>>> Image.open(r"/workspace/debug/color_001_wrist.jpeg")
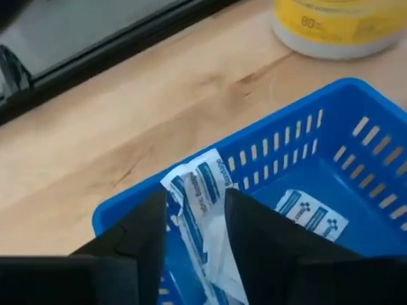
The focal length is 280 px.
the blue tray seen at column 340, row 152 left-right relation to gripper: right
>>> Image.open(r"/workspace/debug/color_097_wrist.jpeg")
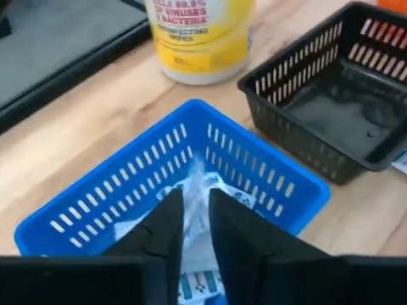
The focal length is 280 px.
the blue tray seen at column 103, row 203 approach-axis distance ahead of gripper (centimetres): 8
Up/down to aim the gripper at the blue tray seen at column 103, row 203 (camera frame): down
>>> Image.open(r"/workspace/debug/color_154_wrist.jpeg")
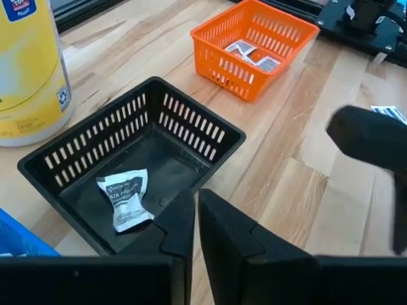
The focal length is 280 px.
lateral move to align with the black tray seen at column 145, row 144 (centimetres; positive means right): -4
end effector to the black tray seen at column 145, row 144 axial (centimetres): 19
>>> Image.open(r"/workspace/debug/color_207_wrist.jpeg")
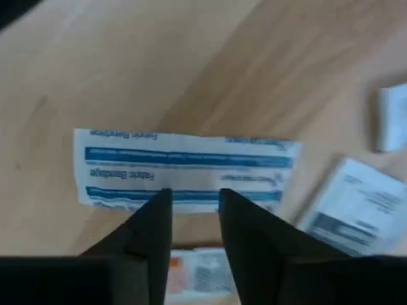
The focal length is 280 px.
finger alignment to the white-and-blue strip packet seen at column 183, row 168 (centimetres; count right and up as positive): [-1, +1]
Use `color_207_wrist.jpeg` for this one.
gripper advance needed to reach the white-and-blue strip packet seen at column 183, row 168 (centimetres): 1
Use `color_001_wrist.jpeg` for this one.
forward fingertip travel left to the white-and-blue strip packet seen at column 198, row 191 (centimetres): 3
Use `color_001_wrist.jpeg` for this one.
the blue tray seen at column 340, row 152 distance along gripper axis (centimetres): 6
